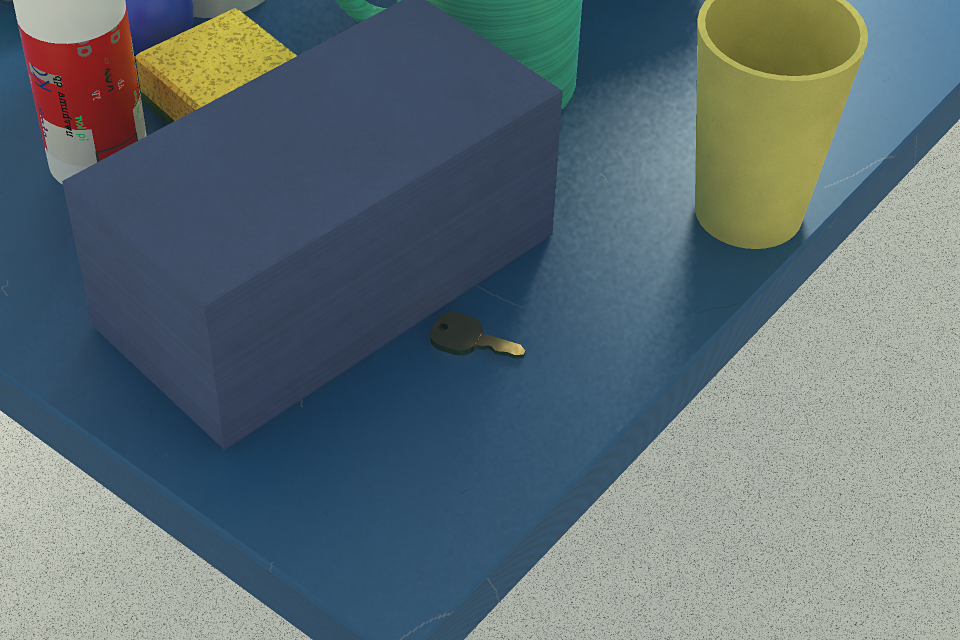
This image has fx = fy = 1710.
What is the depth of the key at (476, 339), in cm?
70.2
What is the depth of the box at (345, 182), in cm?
68.9
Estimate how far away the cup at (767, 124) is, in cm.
69.1
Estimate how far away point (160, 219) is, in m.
0.63
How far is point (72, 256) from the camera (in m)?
0.73
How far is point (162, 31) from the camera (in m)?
0.80
